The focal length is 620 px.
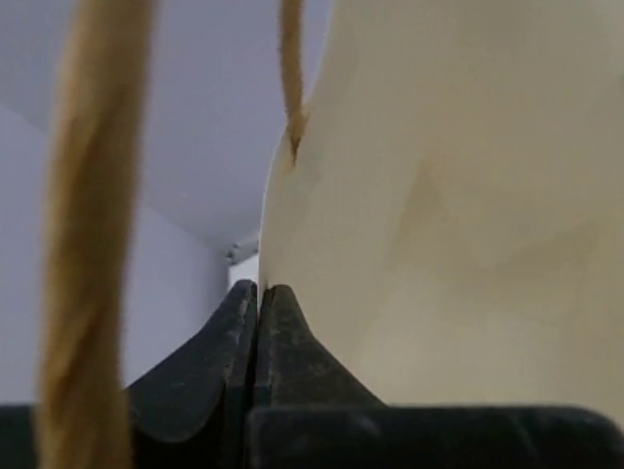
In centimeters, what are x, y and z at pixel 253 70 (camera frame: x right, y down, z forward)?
(-5.7, -15.8, 59.6)

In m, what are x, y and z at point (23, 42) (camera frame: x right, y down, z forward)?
(-0.263, -0.175, 0.547)

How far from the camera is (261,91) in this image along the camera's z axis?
61.5 centimetres

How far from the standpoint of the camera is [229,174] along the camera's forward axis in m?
0.700

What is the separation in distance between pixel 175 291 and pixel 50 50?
0.287 metres

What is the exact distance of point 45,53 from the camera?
1.833ft

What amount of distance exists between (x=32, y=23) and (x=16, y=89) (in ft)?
0.266

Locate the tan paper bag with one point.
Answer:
(537, 148)

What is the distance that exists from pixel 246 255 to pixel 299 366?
70.1cm

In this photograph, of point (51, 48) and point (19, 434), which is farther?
point (51, 48)

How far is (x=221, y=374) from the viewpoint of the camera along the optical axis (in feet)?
0.287

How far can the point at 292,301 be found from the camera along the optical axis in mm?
125

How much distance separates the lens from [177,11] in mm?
540

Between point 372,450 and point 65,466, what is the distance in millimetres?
16

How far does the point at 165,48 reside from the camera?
1.862 feet

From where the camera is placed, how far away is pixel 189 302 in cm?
71.3

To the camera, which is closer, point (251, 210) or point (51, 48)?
point (51, 48)
